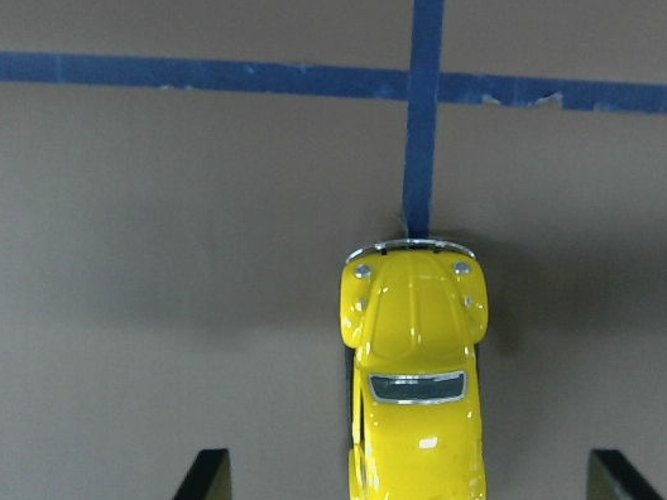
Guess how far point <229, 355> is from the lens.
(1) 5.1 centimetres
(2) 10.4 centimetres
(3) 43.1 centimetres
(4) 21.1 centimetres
(4)
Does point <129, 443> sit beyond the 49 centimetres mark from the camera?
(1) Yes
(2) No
(2)
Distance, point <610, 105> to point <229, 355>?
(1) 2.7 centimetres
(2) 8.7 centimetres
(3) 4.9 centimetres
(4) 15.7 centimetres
(4)
